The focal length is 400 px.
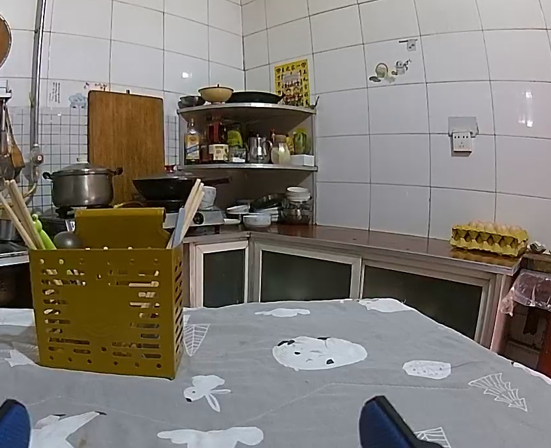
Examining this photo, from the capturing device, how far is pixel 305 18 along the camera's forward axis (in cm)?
218.6

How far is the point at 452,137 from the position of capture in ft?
5.632

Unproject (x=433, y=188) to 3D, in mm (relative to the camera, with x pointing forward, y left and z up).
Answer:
(1798, -753, 182)

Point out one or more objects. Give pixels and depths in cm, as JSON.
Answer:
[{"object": "egg tray", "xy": [488, 236], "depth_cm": 138.4}]

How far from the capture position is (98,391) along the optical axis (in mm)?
317

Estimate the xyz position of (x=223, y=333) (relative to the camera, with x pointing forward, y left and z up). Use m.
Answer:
(0.485, 0.063, -0.136)

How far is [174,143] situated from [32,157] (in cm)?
82.0

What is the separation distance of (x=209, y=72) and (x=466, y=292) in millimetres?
1869

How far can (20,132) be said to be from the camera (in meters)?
1.476

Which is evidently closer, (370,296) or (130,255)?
(130,255)

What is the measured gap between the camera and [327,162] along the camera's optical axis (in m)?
2.179

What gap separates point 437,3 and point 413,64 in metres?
0.368

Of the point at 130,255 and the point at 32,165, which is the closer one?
the point at 130,255

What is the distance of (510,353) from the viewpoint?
4.733ft

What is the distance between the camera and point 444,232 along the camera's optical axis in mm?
1770

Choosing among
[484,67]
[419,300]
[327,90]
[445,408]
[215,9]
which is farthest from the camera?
[215,9]

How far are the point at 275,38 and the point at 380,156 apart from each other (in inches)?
40.31

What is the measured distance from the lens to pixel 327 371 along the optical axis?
401 mm
